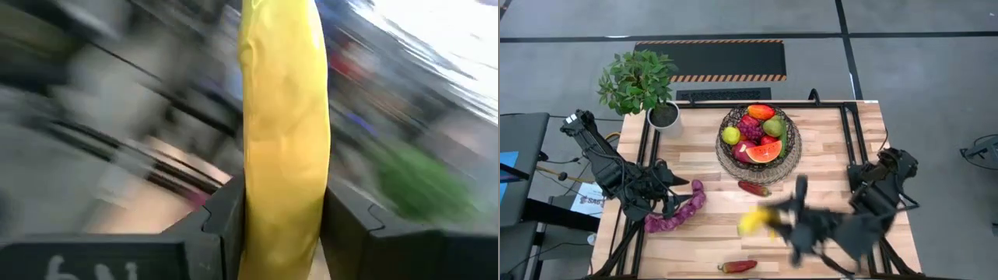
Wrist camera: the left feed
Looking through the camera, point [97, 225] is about 542 millimeters away.
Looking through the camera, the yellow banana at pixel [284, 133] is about 82 millimeters away.
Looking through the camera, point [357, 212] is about 69 millimeters away.
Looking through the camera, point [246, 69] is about 84 millimeters away.
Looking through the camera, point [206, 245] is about 51 millimeters away.
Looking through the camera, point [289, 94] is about 80 millimeters away.
